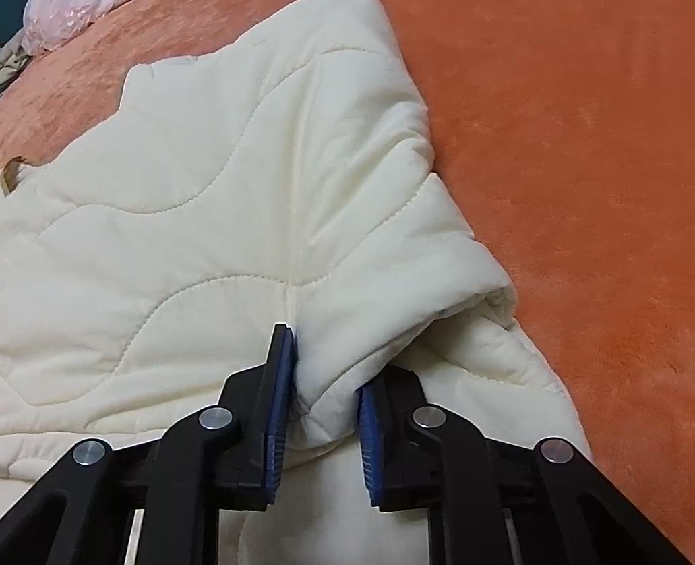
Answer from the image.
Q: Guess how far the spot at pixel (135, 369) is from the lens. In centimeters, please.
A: 12.8 centimeters
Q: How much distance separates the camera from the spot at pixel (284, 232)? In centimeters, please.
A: 13.1 centimeters
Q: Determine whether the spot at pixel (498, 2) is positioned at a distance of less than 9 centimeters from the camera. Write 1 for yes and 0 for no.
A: 0
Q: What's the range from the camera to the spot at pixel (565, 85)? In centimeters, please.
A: 16.5 centimeters
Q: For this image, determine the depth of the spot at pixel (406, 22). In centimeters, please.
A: 23.8 centimeters
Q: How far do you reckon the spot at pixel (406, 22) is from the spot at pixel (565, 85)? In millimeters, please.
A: 126 millimeters
